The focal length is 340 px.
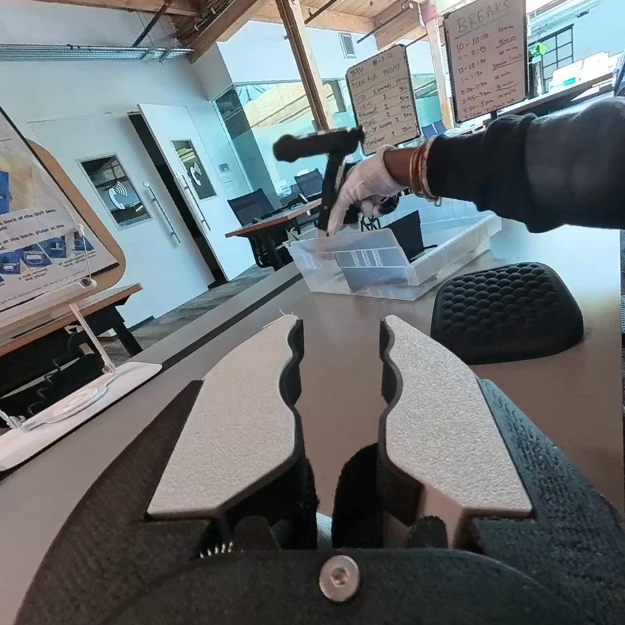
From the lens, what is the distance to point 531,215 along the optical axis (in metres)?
0.363

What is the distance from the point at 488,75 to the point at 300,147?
3.787 feet

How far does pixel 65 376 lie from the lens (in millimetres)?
1725

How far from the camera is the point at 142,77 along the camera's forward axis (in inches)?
195.92

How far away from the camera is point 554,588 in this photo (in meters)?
0.044

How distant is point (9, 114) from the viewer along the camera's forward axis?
157.33 inches

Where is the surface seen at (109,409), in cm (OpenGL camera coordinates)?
(-28.2, -14.1, -49.2)

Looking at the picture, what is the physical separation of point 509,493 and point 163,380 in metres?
0.530

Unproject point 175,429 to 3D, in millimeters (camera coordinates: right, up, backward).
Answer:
(-31, -28, -80)

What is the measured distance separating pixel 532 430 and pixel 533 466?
0.011 m

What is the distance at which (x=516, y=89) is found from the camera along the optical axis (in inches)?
48.53

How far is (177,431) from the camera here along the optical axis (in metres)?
0.079

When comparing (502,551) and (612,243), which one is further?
(612,243)

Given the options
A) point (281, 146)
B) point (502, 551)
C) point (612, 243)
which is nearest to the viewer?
point (502, 551)

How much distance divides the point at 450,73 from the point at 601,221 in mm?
1247

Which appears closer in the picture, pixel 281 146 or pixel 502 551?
pixel 502 551

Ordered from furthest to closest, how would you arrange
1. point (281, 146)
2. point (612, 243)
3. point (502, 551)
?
1. point (281, 146)
2. point (612, 243)
3. point (502, 551)

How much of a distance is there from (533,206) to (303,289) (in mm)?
430

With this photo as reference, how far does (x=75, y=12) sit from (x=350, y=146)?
18.304ft

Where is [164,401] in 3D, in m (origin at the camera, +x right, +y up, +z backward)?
(-0.188, -0.120, -0.448)

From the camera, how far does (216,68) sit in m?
5.295

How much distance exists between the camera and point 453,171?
39.9cm
